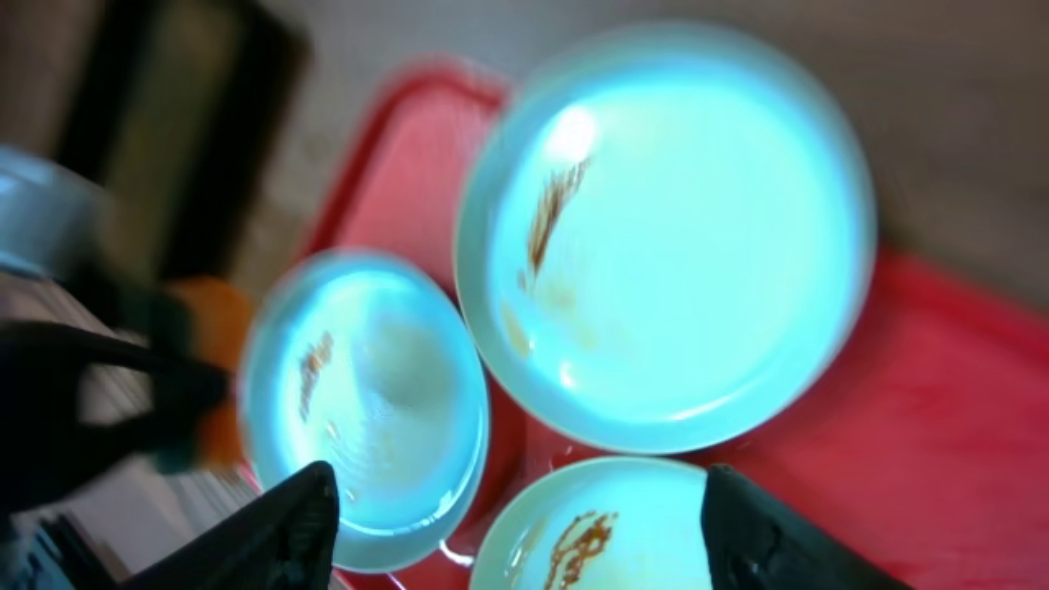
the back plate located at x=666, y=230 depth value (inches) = 9.7
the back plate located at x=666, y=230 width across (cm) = 18.1
